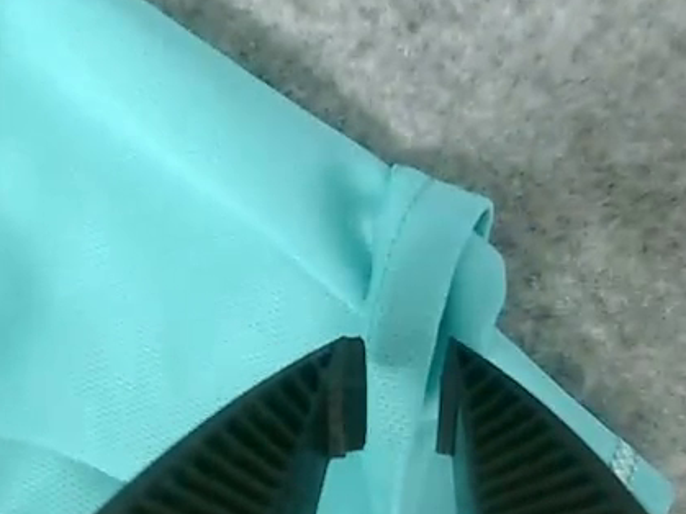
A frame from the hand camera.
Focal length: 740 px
**Question:** Please report the distance between the lens and the teal cloth seen at (423, 259).
**Answer:** 0.131 meters or so.

**Question:** How far does the camera sit from the surface at (550, 238)?
**Answer:** It's roughly 0.148 meters from the lens.

**Question:** What's the 3D distance the surface at (550, 238) to the teal cloth seen at (423, 259)?
**Answer:** It comes to 0.033 meters.

